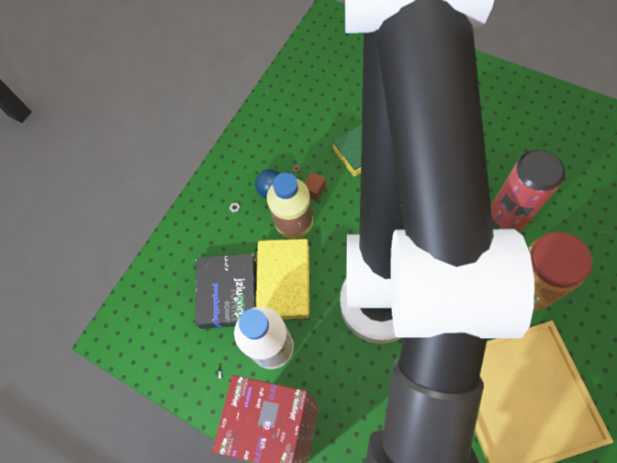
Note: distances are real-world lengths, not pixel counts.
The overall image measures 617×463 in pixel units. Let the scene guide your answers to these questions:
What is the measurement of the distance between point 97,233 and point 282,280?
3.461ft

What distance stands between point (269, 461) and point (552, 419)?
1.190ft

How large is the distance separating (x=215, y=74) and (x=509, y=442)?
1.48 m

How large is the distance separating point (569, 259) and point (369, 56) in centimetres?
35.6

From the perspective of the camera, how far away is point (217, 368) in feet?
2.10

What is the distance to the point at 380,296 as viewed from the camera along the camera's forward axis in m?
0.49

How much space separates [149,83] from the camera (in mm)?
1718

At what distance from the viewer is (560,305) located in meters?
0.64

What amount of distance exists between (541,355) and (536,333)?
2.7cm

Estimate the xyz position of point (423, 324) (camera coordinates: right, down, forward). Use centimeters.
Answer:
(7.6, 6.1, 33.1)

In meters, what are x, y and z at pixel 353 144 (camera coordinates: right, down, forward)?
(0.066, -0.125, 0.724)

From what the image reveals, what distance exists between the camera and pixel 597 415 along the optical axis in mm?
579

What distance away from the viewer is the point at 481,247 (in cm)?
32.5

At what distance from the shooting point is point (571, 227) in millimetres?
679

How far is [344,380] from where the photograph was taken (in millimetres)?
624

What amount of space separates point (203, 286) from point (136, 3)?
1603mm

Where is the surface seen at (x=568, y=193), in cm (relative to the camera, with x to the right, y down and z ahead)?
(36.2, -5.3, 69.8)

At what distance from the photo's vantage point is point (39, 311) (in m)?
1.43
